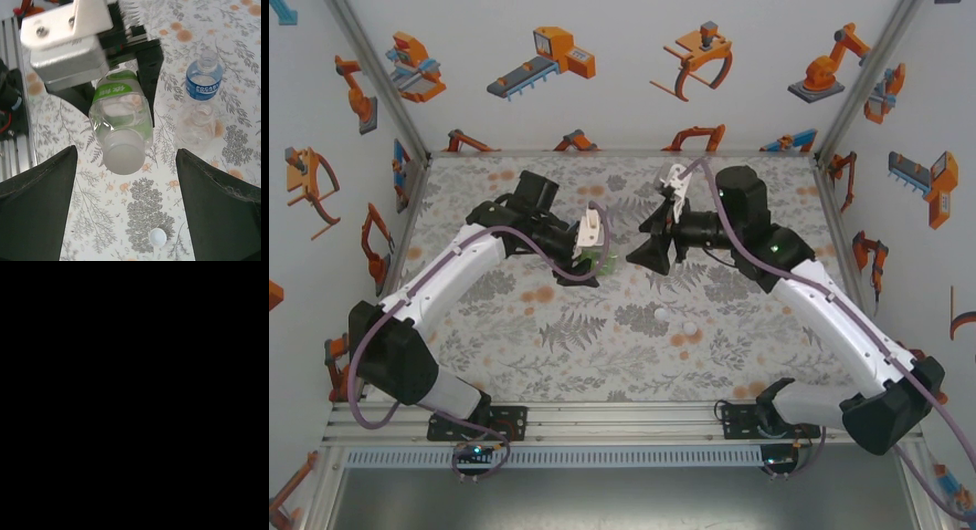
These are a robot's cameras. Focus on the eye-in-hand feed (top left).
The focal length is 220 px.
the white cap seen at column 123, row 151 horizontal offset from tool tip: Left 0.2 cm.
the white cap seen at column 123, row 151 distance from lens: 16.4 cm.
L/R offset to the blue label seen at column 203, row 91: Right 13.0 cm.
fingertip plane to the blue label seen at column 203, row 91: 21.2 cm.
